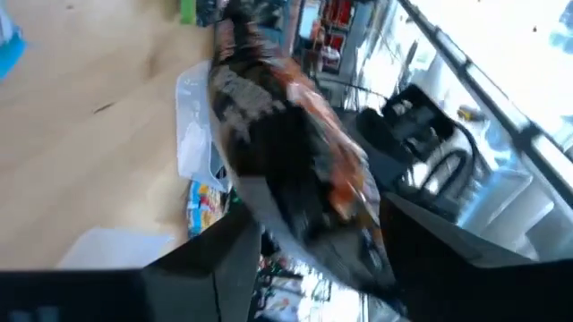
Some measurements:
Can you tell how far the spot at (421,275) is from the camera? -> I'd estimate 74 mm.
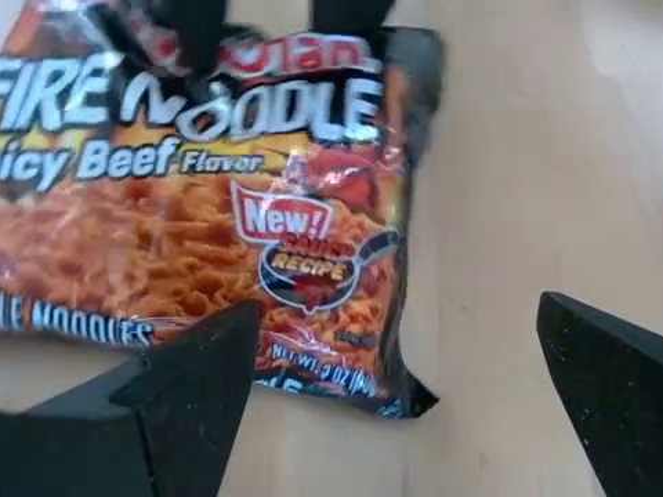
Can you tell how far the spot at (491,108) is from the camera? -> I'd estimate 202 mm.
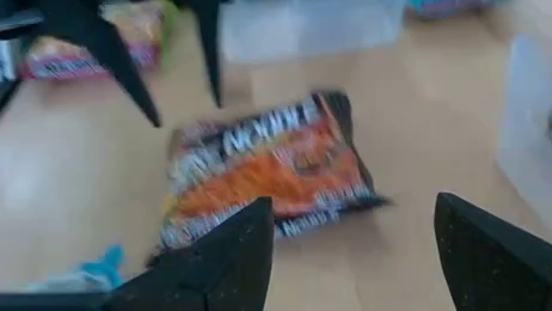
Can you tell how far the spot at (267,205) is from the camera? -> I'd estimate 99 mm.
